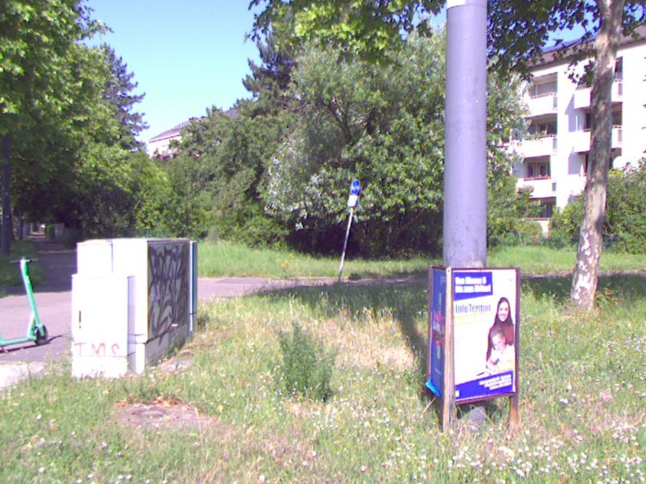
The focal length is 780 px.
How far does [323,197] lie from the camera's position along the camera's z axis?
91.9 feet

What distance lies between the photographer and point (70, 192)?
44.2m

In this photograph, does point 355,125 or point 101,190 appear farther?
point 101,190

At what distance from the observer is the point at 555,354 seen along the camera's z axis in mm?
8798

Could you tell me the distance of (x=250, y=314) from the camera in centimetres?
1295

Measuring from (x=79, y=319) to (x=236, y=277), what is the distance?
50.8 ft

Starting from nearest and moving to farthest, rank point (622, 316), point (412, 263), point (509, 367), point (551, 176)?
point (509, 367), point (622, 316), point (412, 263), point (551, 176)

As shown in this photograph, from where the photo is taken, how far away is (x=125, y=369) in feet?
26.7

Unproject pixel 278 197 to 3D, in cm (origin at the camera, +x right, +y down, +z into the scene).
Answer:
(-177, -169, 3058)

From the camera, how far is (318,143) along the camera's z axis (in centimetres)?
2806

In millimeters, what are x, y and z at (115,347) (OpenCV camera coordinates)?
(-2188, 1076, 8140)

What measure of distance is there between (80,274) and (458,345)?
179 inches

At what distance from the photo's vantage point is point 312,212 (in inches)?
1141

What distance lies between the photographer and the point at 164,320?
30.1 ft

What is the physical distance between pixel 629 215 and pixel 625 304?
2404 cm

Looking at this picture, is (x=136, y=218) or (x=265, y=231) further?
(x=136, y=218)

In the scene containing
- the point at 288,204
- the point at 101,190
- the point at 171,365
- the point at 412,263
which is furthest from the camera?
the point at 101,190

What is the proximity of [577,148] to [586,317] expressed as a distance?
145 feet

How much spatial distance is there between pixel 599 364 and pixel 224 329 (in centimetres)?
563

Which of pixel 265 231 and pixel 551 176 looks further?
pixel 551 176

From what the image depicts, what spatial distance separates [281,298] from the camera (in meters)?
14.9

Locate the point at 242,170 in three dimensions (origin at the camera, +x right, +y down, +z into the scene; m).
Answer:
(-3.64, -3.10, 34.95)

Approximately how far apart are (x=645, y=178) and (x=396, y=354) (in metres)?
31.9
